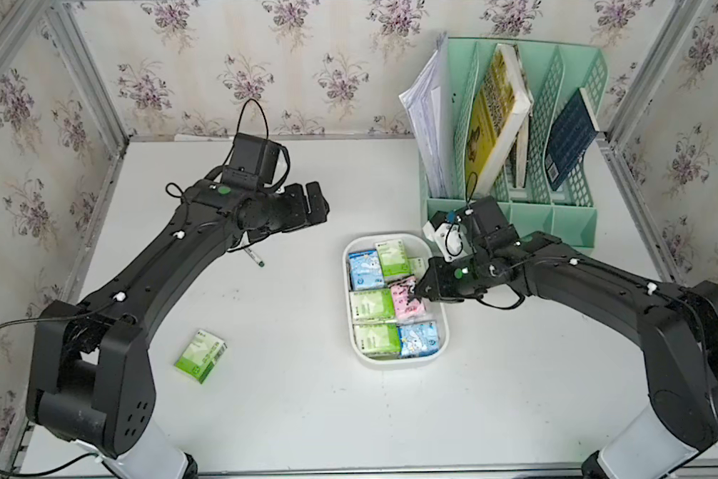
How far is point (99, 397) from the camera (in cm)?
44.4
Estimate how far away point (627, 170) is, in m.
1.233
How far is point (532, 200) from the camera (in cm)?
111.7
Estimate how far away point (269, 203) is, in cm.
73.5
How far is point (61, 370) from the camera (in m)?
0.450
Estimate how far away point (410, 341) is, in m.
0.882
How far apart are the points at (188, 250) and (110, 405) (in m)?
0.164
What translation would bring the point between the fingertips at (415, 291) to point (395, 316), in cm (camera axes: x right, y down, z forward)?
-3.6, 4.1, -0.7
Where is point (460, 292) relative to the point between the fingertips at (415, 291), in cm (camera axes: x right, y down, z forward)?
5.7, -1.9, -9.8
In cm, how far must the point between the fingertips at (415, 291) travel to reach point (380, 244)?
11.7
